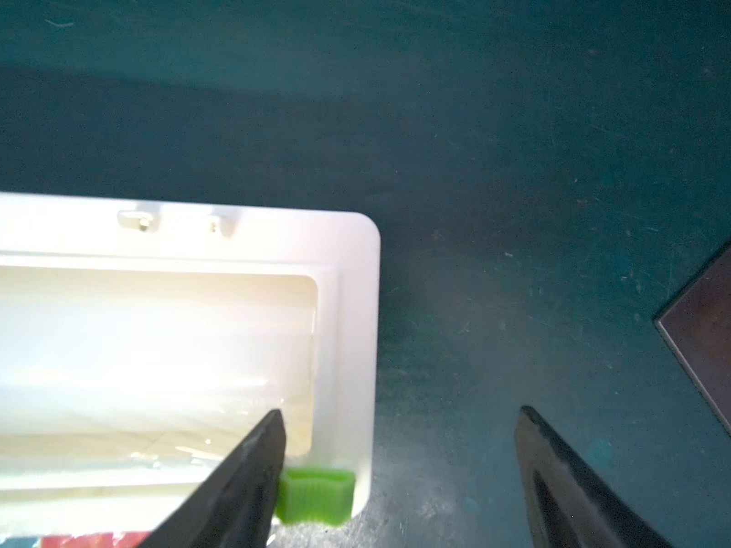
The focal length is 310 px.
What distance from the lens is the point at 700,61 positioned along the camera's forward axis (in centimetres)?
19.5

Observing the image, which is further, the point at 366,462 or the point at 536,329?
the point at 536,329

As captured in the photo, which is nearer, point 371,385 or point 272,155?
point 371,385

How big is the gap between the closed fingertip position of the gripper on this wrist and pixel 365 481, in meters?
0.016

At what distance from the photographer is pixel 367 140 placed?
7.11 inches

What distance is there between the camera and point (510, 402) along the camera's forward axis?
18.2 cm

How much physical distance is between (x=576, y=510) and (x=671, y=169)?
23.7 centimetres

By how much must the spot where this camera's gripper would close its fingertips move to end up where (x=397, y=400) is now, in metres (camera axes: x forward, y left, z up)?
(0.082, -0.010, -0.020)

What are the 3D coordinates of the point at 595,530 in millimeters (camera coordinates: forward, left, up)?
(58, -45, -47)

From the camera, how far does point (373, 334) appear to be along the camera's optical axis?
10.4cm

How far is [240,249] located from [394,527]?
169 millimetres

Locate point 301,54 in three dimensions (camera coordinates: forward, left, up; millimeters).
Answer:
(180, 37, 120)

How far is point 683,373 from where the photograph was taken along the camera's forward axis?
0.616ft

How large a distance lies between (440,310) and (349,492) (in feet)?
0.362

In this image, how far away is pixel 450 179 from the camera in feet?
0.598

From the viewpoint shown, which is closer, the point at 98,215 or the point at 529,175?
the point at 98,215

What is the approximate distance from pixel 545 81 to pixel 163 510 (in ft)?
0.887

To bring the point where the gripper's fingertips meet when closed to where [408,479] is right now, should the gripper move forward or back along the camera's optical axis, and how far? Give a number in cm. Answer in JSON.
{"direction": "forward", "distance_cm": 8.2}

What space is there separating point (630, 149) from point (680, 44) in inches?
3.45

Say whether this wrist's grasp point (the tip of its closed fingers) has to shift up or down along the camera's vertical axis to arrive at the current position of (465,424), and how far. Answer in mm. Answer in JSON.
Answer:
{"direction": "down", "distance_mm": 36}

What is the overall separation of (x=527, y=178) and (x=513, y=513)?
0.191 metres

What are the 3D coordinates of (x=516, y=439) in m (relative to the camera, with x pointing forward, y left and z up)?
(0.095, -0.048, -0.049)

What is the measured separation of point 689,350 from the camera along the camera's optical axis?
0.187m

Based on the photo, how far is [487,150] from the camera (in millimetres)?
184

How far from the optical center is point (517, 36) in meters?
0.188
